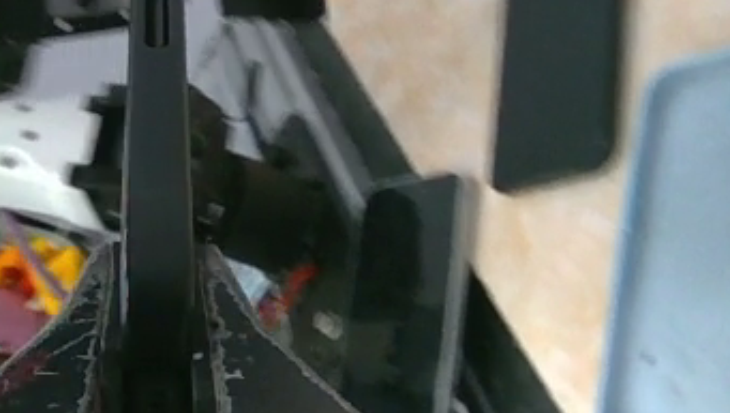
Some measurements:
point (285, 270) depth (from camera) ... 22.2 inches
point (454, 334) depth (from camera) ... 17.4 inches
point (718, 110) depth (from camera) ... 14.8 inches
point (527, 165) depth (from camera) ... 17.4 inches
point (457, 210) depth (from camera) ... 18.4 inches
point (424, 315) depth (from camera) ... 18.1 inches
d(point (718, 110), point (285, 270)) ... 10.7 inches
